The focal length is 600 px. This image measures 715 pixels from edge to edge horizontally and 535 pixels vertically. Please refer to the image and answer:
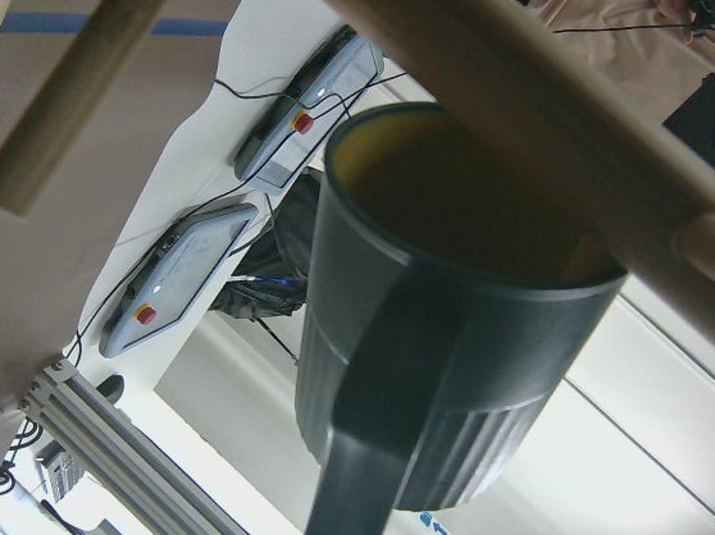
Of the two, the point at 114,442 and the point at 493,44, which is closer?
the point at 493,44

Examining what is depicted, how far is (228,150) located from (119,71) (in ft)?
2.435

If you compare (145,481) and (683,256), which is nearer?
(683,256)

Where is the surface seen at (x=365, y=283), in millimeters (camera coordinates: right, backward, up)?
(2, -127, -3)

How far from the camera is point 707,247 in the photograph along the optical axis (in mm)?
105

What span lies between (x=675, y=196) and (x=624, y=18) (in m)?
1.295

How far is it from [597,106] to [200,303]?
1302 millimetres

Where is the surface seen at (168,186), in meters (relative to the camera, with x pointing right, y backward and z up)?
(-0.244, -0.777, 0.105)

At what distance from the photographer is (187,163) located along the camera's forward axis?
2.527 ft

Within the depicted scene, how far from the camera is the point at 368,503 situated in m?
0.121

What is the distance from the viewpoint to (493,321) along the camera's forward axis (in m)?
0.124

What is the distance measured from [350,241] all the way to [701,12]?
4.014 ft

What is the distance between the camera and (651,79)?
1.221 meters

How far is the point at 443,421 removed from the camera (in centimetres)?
14.2

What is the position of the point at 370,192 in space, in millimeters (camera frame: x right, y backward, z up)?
(4, -162, 20)

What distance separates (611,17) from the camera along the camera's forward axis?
47.26 inches

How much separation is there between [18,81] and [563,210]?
274 millimetres

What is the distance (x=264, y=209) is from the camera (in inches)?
46.58

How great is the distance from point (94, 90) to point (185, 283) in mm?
942

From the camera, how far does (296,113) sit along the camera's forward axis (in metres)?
0.847

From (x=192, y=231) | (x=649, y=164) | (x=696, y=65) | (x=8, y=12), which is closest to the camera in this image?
(x=649, y=164)

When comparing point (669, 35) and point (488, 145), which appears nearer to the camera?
point (488, 145)

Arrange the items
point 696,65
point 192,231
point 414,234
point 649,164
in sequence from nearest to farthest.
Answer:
point 649,164
point 414,234
point 192,231
point 696,65
